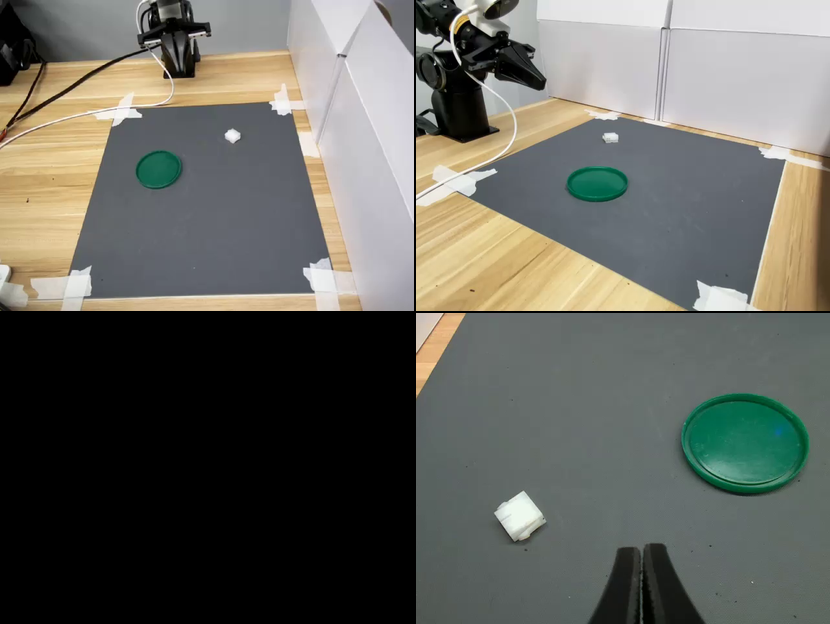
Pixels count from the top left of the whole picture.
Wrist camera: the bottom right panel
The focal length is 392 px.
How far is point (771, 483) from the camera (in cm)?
25.6
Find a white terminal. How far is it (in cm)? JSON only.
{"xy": [520, 515], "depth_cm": 25.3}
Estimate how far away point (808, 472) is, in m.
0.261
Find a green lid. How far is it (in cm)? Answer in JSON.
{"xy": [746, 441], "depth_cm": 27.8}
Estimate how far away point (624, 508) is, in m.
0.262
